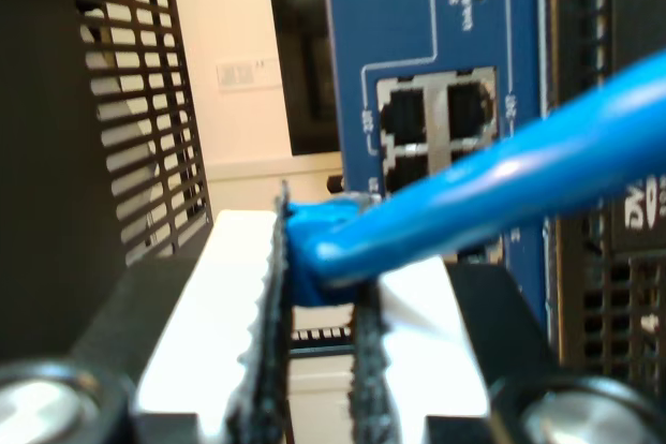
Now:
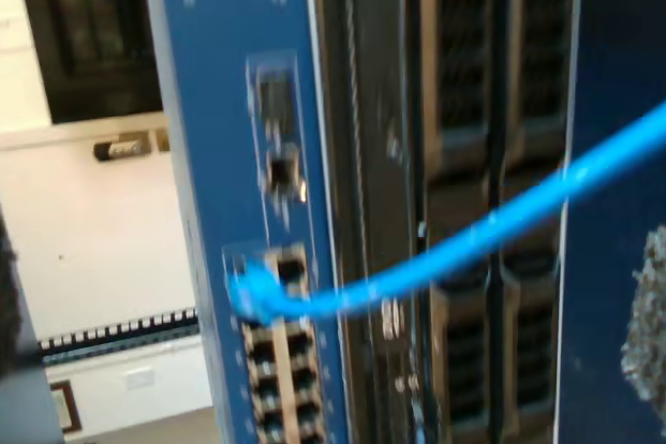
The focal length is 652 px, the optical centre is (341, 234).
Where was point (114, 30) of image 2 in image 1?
hidden
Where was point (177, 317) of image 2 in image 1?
hidden
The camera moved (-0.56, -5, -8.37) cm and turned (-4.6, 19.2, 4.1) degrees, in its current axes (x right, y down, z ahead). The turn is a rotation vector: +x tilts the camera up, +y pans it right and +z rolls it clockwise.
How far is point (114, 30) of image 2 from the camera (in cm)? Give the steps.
In image 1: hidden, so can't triangulate
Estimated depth ≈ 184.6 cm
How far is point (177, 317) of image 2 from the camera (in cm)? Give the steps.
In image 1: hidden, so can't triangulate
Estimated depth ≈ 83.8 cm
